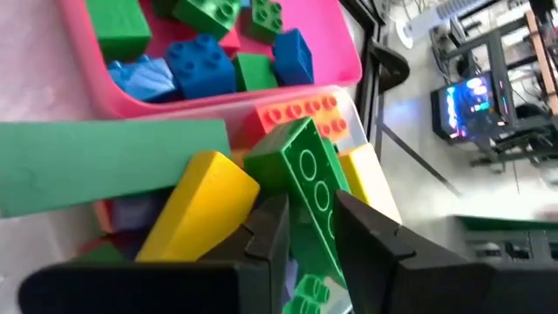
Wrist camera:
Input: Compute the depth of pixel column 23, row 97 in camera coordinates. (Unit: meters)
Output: Pixel column 23, row 97 lies at roughly 0.143 m from the camera.
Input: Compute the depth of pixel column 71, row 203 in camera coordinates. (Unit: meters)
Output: Pixel column 71, row 203 lies at roughly 0.079 m from the camera.
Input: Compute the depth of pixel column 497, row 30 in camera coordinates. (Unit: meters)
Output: Pixel column 497, row 30 lies at roughly 3.070 m from the camera.
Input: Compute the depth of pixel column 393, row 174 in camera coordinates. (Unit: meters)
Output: Pixel column 393, row 174 lies at roughly 2.082 m from the camera.
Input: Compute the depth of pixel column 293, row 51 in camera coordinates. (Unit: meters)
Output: Pixel column 293, row 51 lies at roughly 0.202 m from the camera.
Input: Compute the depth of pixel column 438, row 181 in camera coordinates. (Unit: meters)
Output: Pixel column 438, row 181 lies at roughly 2.538 m from the camera.
